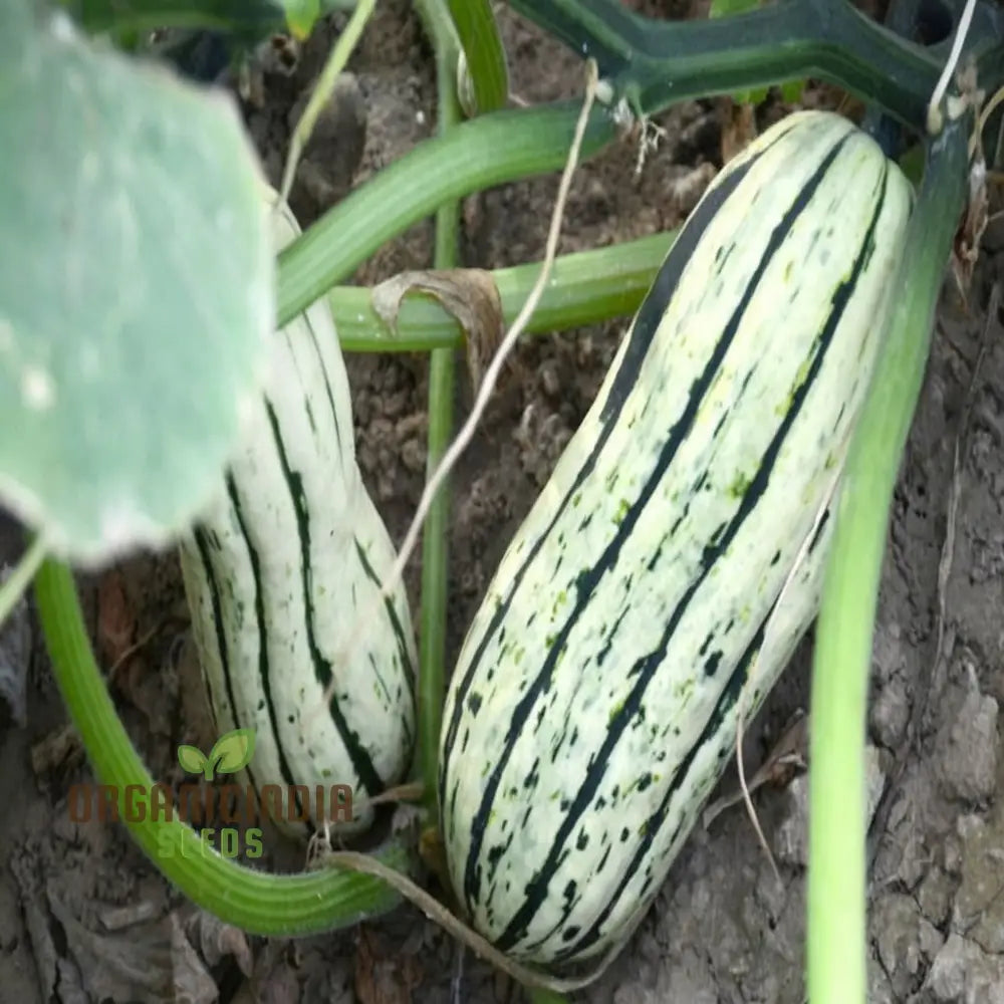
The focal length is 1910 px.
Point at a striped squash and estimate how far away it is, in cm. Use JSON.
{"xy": [668, 551], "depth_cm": 39.7}
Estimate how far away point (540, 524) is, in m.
0.42
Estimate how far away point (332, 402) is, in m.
0.42
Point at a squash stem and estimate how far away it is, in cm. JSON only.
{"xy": [165, 827], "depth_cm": 42.8}
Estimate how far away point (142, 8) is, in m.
0.33
